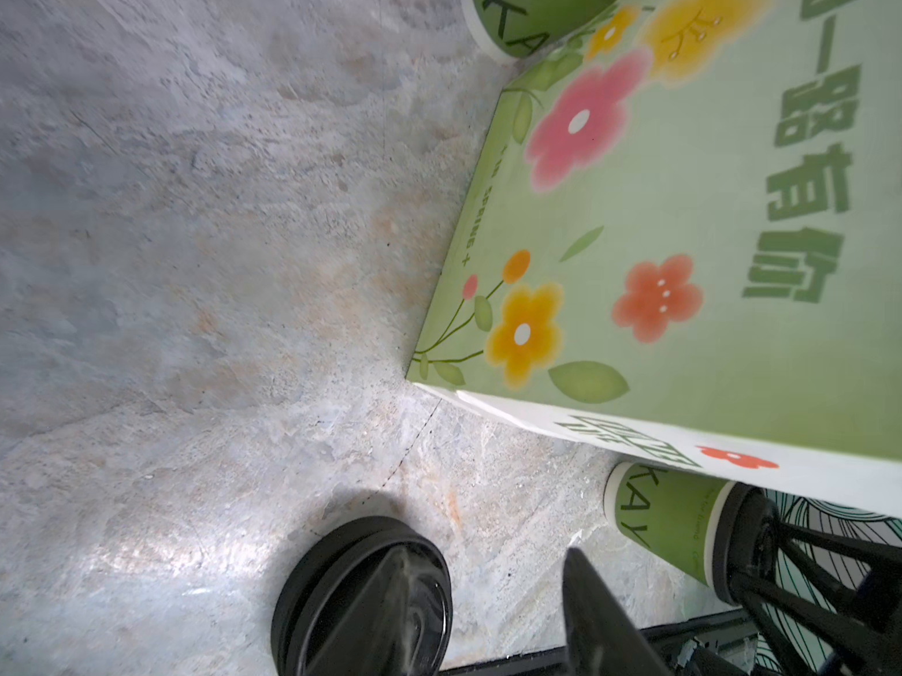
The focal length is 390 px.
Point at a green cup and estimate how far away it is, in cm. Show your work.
Pixel: (672, 509)
Edge pixels: (606, 515), (730, 541)
Span in pixels = √((730 - 606)² + (541 - 515)²) = 127 px
True span ≈ 10.4 cm
Distance from the camera = focal length × true span / span in pixels = 390 × 10.4 / 127 = 31.9 cm
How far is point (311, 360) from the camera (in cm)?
20.2
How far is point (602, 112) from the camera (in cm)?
17.4
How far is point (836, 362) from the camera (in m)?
0.085
